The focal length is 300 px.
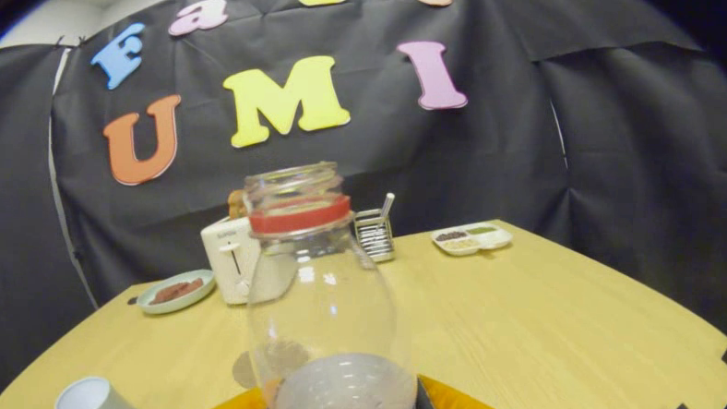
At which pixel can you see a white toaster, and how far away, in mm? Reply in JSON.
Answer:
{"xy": [229, 259], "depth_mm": 461}

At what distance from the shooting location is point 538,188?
2.826 ft

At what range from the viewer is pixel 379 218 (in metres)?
0.598

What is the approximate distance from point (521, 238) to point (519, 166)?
1.283 ft

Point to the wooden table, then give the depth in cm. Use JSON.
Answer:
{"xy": [559, 329], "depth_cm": 27.5}

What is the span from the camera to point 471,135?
843mm

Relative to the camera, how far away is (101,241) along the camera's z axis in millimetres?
803

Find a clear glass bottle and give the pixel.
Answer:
(328, 329)

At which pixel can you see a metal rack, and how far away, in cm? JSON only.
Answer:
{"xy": [375, 232], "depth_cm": 60.3}

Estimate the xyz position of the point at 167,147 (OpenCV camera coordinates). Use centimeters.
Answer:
(-61.4, -24.9, 81.6)

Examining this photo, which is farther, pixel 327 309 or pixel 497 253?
pixel 497 253

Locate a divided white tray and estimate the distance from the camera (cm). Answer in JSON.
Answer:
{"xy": [471, 238], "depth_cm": 60.5}

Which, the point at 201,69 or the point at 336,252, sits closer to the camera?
the point at 336,252

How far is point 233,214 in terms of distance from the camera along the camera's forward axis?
20.67 inches

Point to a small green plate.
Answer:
(176, 292)

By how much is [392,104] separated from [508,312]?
2.296 ft

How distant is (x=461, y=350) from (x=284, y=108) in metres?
0.814

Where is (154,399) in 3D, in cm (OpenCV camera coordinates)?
(-27.1, 26.6, 23.5)

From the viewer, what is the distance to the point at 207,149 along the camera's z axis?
2.687 feet

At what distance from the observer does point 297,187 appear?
0.301ft

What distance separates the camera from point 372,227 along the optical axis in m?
0.605

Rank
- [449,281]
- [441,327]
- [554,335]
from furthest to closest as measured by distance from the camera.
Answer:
[449,281] → [441,327] → [554,335]

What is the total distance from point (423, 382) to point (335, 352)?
66 mm
